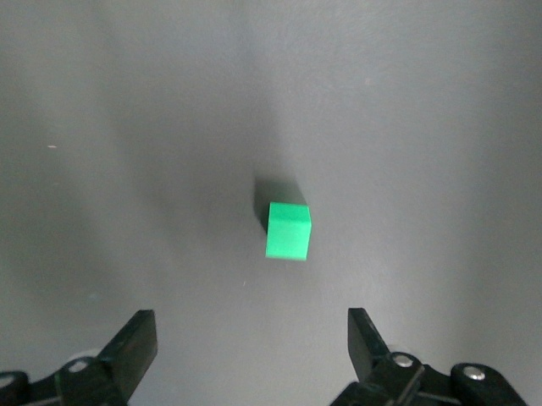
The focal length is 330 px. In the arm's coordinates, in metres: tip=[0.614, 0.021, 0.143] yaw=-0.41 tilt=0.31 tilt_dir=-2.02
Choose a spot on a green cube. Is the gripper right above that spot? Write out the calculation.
Green cube: pixel (289, 226)
Going straight down, the gripper lands at: (263, 211)
Offset right in the picture ≈ 0.022 m
Offset up in the picture ≈ 0.001 m
Picture right, in the arm's axes = (cos(yaw), sin(yaw)) = (cos(-0.41), sin(-0.41)) = (0.917, -0.399)
Picture up, in the arm's axes = (-sin(yaw), cos(yaw)) = (0.399, 0.917)
Move = offset right * picture right + offset up * picture up = 0.022 * (0.917, -0.399) + 0.001 * (0.399, 0.917) = (0.021, -0.008) m
New position = tip + move = (0.614, 0.021) + (0.021, -0.008) = (0.635, 0.013) m
Distance to move = sqrt(0.021^2 + (-0.008)^2) = 0.022 m
Lined up (within 0.02 m)? 0.022 >= 0.02, so no
